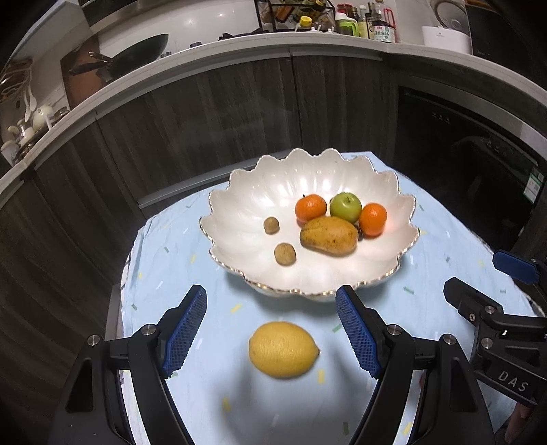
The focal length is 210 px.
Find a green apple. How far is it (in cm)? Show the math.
Pixel: (345, 207)
Endpoints: (330, 200), (361, 212)
Size in pixels = sqrt((361 - 330)^2 + (212 - 200)^2) = 33 px
Real size: about 4.5 cm
Distance = focal length * real size / size in pixels = 210 * 4.5 / 33 = 28.6 cm
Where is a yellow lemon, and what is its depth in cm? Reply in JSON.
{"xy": [283, 348], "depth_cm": 15.2}
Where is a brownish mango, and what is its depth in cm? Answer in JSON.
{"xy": [329, 236], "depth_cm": 24.9}
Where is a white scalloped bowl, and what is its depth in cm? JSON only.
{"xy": [239, 191], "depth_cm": 33.2}
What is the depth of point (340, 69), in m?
0.488
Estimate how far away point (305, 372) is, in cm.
17.2
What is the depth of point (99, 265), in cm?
68.6
